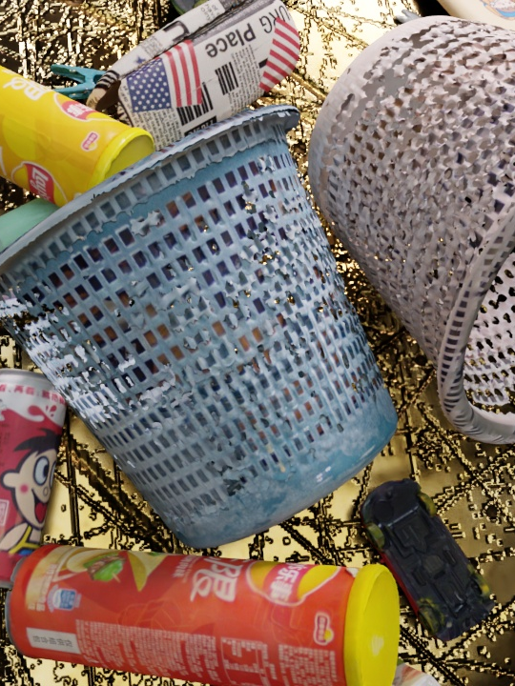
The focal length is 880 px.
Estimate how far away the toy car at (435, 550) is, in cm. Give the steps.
Endpoints: (378, 486), (470, 628)
Physical size: about 11.1 cm
Apparent size = sqrt((470 - 378)^2 + (628 - 486)^2) = 169 px
Depth = focal length * physical size / apparent size = 880 * 11.1 / 169 = 57.8 cm
